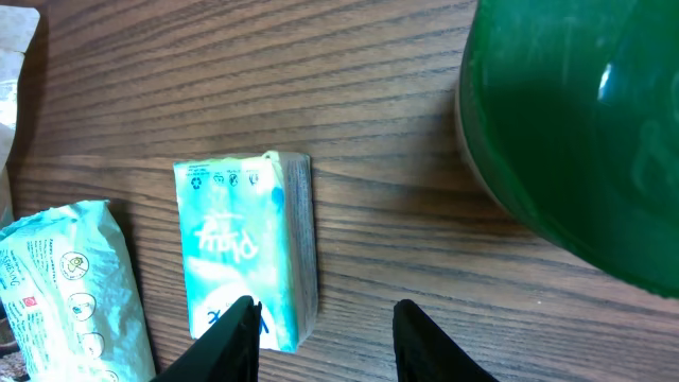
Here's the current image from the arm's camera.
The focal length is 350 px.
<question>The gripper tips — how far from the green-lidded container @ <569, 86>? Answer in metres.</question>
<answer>0.076 metres from the fingertips.</answer>
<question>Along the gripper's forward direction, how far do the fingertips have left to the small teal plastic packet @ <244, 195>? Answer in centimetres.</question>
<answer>Roughly 3.8 centimetres.</answer>
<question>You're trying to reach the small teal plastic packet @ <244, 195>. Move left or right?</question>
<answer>I'm going with left.</answer>
